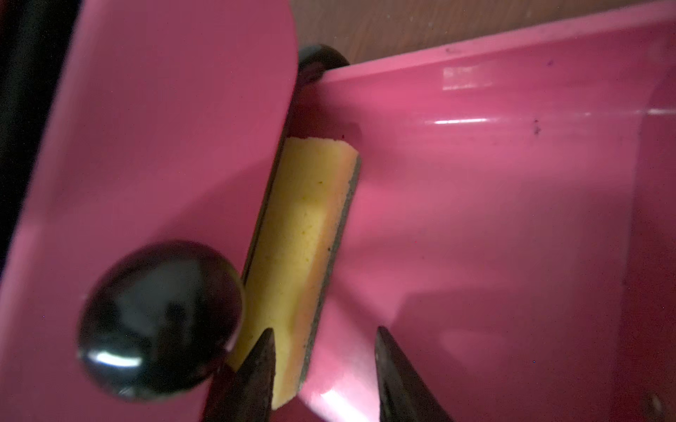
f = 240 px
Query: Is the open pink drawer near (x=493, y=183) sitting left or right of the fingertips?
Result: right
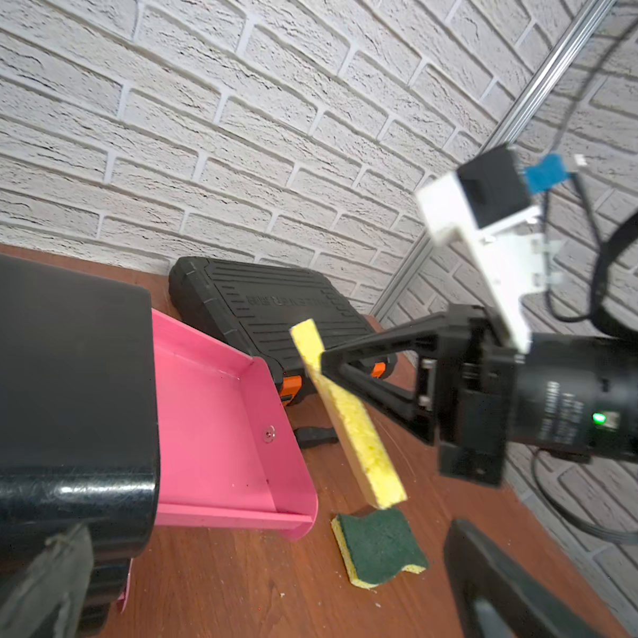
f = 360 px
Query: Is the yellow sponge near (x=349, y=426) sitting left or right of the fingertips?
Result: right
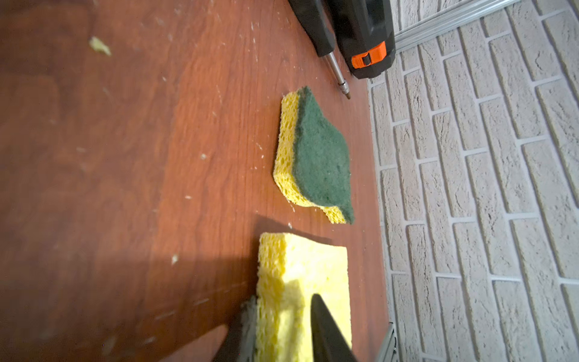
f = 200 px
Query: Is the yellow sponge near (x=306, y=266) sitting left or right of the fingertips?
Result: right
